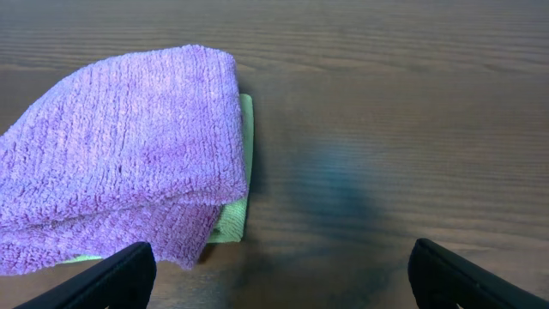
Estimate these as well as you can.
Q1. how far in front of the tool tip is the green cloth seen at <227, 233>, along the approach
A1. 7.4 cm along the approach axis.

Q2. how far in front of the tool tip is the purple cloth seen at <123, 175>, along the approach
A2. 6.2 cm along the approach axis.

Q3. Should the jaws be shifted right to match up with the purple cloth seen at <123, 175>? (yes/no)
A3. no

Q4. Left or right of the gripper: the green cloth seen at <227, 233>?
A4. Looks like left.

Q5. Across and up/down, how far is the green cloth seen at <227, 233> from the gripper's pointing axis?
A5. It's 3.2 cm left and 5.7 cm down in the gripper's frame.

